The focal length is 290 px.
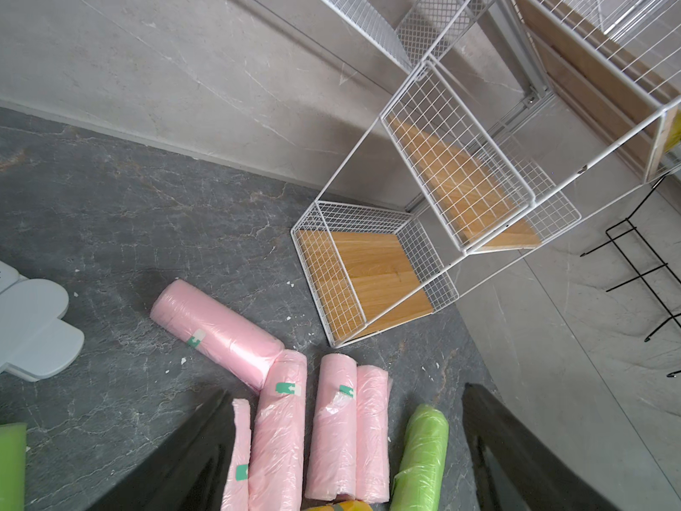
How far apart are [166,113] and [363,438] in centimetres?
48.5

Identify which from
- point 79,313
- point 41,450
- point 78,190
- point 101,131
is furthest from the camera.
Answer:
point 101,131

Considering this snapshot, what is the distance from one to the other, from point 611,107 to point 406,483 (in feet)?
1.439

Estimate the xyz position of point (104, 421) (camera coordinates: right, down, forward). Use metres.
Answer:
(-0.195, 0.128, 0.249)

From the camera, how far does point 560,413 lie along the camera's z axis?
0.598 metres

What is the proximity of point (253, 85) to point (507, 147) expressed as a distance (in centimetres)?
62.0

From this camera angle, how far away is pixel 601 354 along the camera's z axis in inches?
21.75

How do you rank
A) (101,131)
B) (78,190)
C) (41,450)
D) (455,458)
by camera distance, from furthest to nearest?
1. (455,458)
2. (101,131)
3. (78,190)
4. (41,450)

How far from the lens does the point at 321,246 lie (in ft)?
1.653

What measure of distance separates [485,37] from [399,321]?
49.8 centimetres

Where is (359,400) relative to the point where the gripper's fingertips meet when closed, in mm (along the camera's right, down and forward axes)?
(21, 122, 266)

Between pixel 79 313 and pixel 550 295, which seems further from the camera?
pixel 550 295

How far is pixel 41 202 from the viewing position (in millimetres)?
300

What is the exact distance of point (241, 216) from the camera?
1.472ft

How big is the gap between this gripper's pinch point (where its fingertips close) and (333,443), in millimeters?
254

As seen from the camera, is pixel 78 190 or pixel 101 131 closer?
pixel 78 190

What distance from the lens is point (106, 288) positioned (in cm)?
29.6

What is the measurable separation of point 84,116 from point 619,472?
3.374ft

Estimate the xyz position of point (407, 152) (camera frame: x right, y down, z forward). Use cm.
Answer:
(7.9, -11.4, 33.0)

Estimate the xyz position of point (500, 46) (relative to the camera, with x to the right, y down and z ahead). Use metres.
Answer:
(0.293, -0.358, 0.497)

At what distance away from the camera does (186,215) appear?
1.285 feet

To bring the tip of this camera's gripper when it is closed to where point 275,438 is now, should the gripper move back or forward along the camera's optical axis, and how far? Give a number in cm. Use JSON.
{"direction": "forward", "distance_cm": 17.8}

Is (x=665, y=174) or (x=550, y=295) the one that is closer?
(x=665, y=174)

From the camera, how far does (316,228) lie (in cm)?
52.3

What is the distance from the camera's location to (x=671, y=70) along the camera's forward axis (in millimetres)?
487

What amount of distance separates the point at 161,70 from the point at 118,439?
388 mm

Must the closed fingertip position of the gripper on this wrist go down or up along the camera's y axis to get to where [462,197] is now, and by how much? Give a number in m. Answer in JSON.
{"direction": "up", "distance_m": 0.103}
